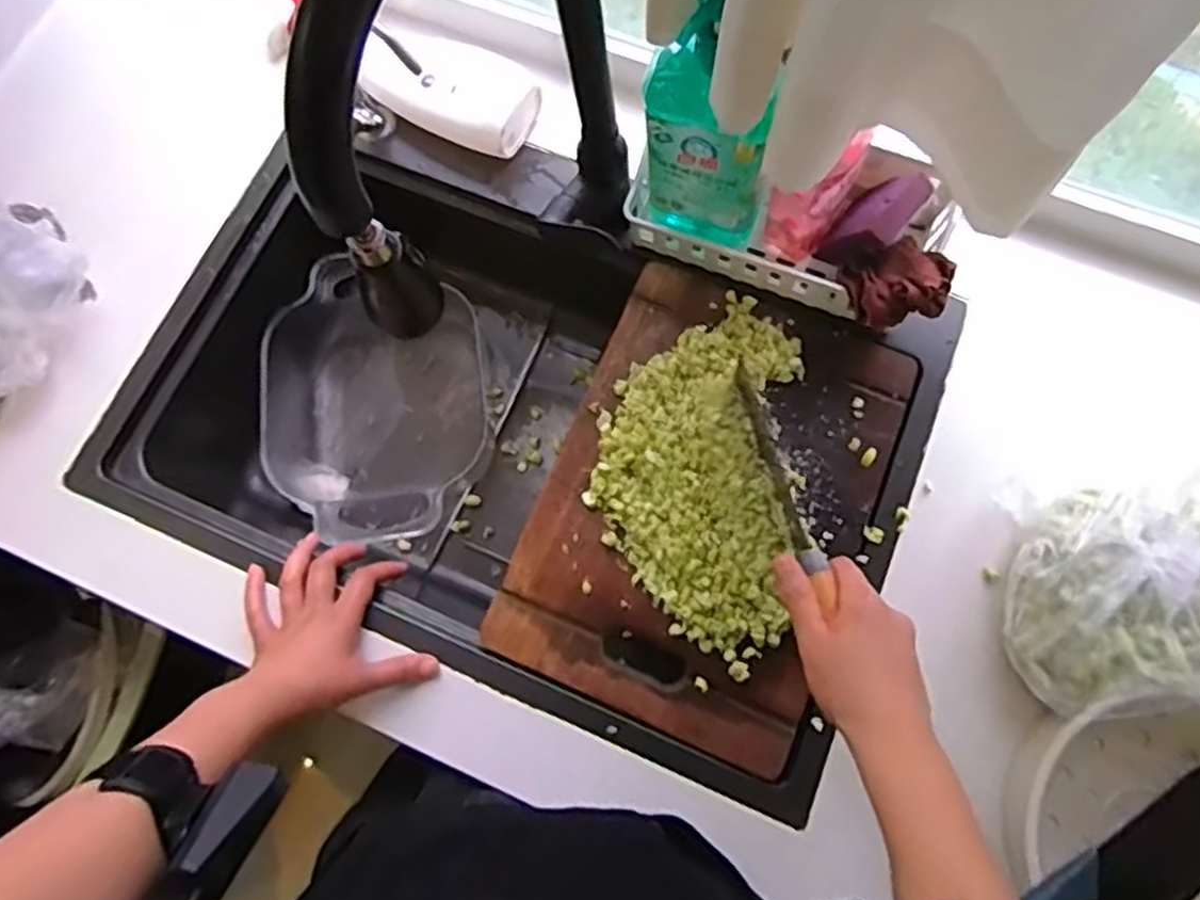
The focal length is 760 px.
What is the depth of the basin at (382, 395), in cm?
82.9
